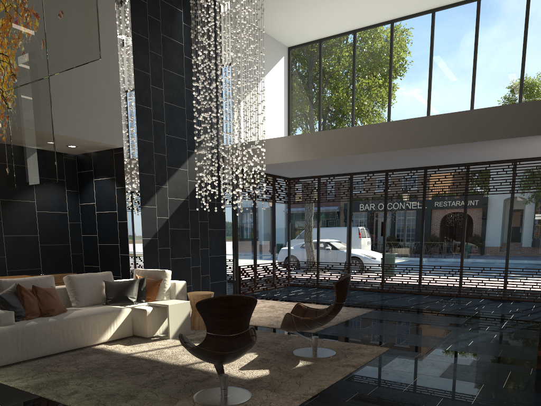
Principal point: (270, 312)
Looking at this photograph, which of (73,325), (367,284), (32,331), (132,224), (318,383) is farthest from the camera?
(367,284)

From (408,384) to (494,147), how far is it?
18.2 ft

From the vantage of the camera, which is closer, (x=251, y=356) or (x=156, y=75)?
(x=251, y=356)

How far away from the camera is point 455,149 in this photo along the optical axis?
793 centimetres

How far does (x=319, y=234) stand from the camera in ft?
38.0

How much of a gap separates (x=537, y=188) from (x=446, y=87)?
9.25 ft

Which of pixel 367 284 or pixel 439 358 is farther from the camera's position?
pixel 367 284

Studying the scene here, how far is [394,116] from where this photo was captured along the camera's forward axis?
10.2 meters

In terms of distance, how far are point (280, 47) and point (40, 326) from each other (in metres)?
9.34

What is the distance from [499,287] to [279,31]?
751 centimetres

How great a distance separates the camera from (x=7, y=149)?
2845mm

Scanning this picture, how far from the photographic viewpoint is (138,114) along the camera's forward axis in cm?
772

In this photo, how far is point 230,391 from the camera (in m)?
3.94

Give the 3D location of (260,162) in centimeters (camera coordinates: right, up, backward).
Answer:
(-22, 313, -953)

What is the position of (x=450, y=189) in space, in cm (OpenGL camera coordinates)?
(385, 262, -972)

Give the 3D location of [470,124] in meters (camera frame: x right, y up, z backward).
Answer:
(3.20, 3.00, -7.27)

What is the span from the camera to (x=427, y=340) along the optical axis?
5914 millimetres

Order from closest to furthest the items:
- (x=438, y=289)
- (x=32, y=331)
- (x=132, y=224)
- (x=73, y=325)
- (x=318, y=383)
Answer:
(x=318, y=383)
(x=32, y=331)
(x=73, y=325)
(x=132, y=224)
(x=438, y=289)

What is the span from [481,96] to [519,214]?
251cm

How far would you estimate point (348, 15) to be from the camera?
967cm

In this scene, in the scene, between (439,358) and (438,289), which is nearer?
(439,358)

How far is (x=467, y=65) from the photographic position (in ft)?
30.3

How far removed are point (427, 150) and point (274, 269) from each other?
4.73 metres
